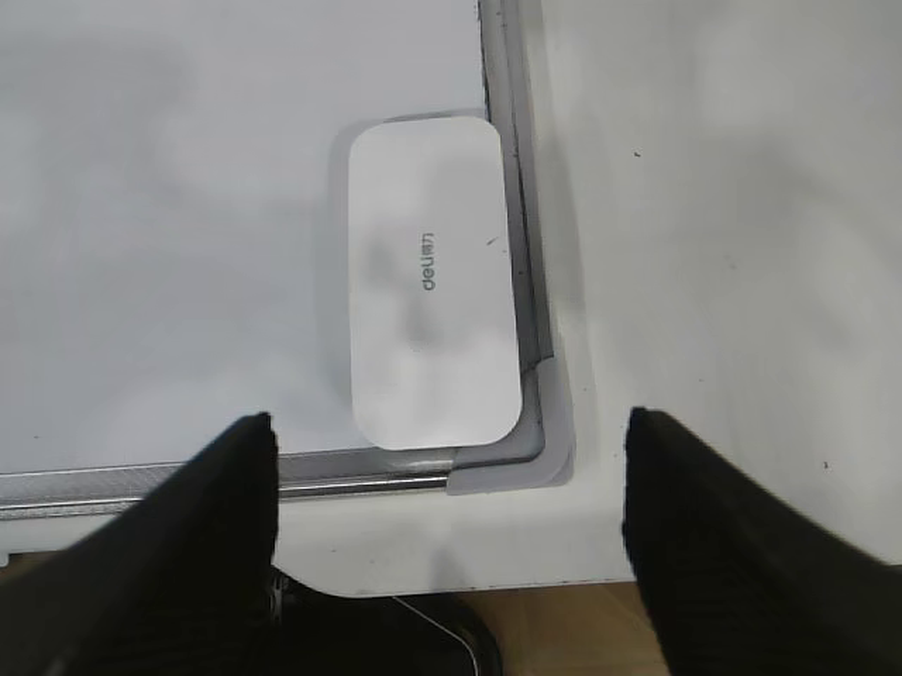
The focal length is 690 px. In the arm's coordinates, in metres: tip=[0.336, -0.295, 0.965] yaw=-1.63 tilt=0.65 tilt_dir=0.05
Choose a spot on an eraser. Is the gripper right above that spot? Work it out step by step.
Eraser: pixel (433, 282)
Going straight down, the gripper lands at: (472, 462)
Gap right in the picture ≈ -0.013 m
Gap up in the picture ≈ 0.064 m
Picture right, in the arm's axes = (cos(yaw), sin(yaw)) = (cos(-1.63), sin(-1.63)) = (-0.059, -0.998)
Picture up, in the arm's axes = (-sin(yaw), cos(yaw)) = (0.998, -0.059)
Move = gap right × picture right + gap up × picture up = -0.013 × (-0.059, -0.998) + 0.064 × (0.998, -0.059) = (0.065, 0.009) m
Goal = tip + move = (0.336, -0.295) + (0.065, 0.009) = (0.401, -0.286) m
Length of the move = √(0.065² + 0.009²) = 0.066 m
Lined up (within 0.02 m)? 0.066 ≥ 0.02, so no
